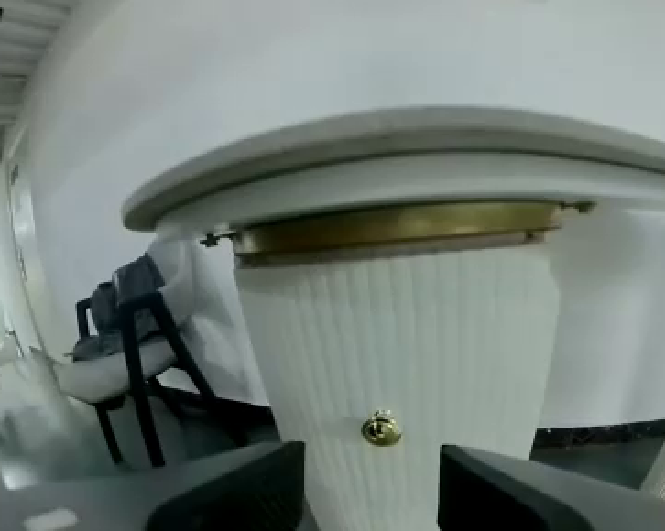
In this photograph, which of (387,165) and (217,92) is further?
(217,92)

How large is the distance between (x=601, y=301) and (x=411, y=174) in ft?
2.447

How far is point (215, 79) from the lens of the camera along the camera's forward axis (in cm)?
79.9

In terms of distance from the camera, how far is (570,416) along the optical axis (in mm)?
544

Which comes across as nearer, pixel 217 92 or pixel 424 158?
pixel 424 158

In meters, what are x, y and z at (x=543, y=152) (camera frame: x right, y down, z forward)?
(0.080, -0.048, 0.088)

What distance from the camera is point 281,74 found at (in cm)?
71.8

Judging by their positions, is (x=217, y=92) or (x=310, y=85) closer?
(x=310, y=85)

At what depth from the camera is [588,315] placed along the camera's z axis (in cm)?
50.5

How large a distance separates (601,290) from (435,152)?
0.731 meters

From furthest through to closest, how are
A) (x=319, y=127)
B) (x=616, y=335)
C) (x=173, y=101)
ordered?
(x=173, y=101)
(x=616, y=335)
(x=319, y=127)

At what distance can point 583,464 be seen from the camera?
1.601 ft

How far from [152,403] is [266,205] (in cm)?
151.4

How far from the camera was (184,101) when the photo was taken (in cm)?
85.8

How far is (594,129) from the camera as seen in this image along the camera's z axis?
2.85 inches

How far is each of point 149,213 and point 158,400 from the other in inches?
57.53

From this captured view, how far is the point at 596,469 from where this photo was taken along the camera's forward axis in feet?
1.488

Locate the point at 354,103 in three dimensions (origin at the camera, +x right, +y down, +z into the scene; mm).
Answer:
(46, -409, 661)

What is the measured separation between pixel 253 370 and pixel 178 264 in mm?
449

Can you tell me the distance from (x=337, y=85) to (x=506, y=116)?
2.378 ft

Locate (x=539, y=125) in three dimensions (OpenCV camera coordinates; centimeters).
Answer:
(6.7, -5.0, 7.5)

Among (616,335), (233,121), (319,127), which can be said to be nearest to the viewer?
(319,127)

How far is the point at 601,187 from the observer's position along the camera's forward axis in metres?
0.090
